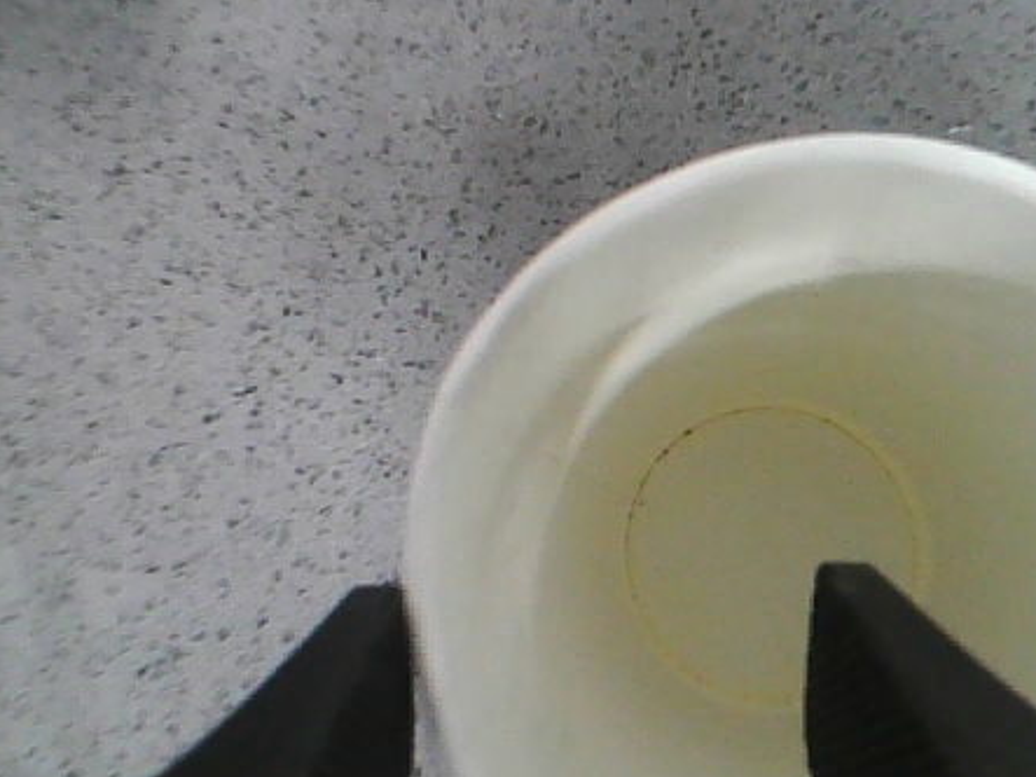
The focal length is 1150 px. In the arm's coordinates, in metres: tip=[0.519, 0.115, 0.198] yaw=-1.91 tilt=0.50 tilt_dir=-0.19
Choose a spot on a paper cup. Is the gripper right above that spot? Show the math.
Paper cup: pixel (899, 352)
Going straight down, the gripper lands at: (643, 573)
Error right in the picture ≈ 0.040 m
Error up in the picture ≈ 0.037 m
Picture right, in the arm's axes = (cos(yaw), sin(yaw)) = (cos(-1.91), sin(-1.91)) = (-0.333, -0.943)
Picture up, in the arm's axes = (-sin(yaw), cos(yaw)) = (0.943, -0.333)
Move = error right × picture right + error up × picture up = 0.040 × (-0.333, -0.943) + 0.037 × (0.943, -0.333) = (0.022, -0.050) m
New position = tip + move = (0.519, 0.115) + (0.022, -0.050) = (0.541, 0.065) m
Length of the move = √(0.022² + (-0.050)²) = 0.055 m
Lined up (within 0.02 m)? 0.055 ≥ 0.02, so no
